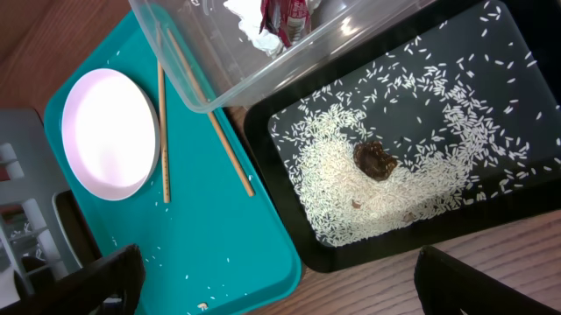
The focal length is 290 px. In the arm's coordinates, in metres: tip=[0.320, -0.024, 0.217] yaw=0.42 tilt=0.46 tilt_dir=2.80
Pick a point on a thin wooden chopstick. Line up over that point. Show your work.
Thin wooden chopstick: at (223, 138)
Where the gripper would land: (350, 167)
Gap right in the image ≈ -0.154 m
Gap up in the image ≈ 0.026 m
Image right, in the arm's axes = (cos(yaw), sin(yaw)) = (cos(0.42), sin(0.42)) = (0.913, 0.408)
Image up, in the arm's axes = (-sin(yaw), cos(yaw)) = (-0.408, 0.913)
Move = gap right · image right + gap up · image up = -0.154 · (0.913, 0.408) + 0.026 · (-0.408, 0.913) = (-0.151, -0.039) m
Goal = tip + move = (0.320, -0.024) + (-0.151, -0.039) = (0.169, -0.063) m
Distance to move = √((-0.151)² + (-0.039)²) = 0.156 m
Already lined up (within 0.02 m)? 0.156 ≥ 0.02, so no
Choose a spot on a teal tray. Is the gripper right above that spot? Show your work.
Teal tray: at (211, 237)
Where the gripper would land: (350, 167)
Gap right in the image ≈ -0.175 m
Gap up in the image ≈ -0.106 m
Image right, in the arm's axes = (cos(yaw), sin(yaw)) = (cos(0.42), sin(0.42)) = (0.913, 0.408)
Image up, in the arm's axes = (-sin(yaw), cos(yaw)) = (-0.408, 0.913)
Move = gap right · image right + gap up · image up = -0.175 · (0.913, 0.408) + (-0.106) · (-0.408, 0.913) = (-0.117, -0.168) m
Goal = tip + move = (0.320, -0.024) + (-0.117, -0.168) = (0.203, -0.192) m
Distance to move = √((-0.117)² + (-0.168)²) = 0.205 m
Lined up (within 0.02 m)? 0.205 ≥ 0.02, so no
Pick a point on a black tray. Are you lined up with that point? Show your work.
Black tray: at (536, 16)
Where the gripper would land: (350, 167)
Gap right in the image ≈ 0.144 m
Gap up in the image ≈ 0.133 m
Image right, in the arm's axes = (cos(yaw), sin(yaw)) = (cos(0.42), sin(0.42)) = (0.913, 0.408)
Image up, in the arm's axes = (-sin(yaw), cos(yaw)) = (-0.408, 0.913)
Move = gap right · image right + gap up · image up = 0.144 · (0.913, 0.408) + 0.133 · (-0.408, 0.913) = (0.077, 0.180) m
Goal = tip + move = (0.320, -0.024) + (0.077, 0.180) = (0.397, 0.156) m
Distance to move = √(0.077² + 0.180²) = 0.196 m
Lined up (within 0.02 m)? 0.196 ≥ 0.02, so no
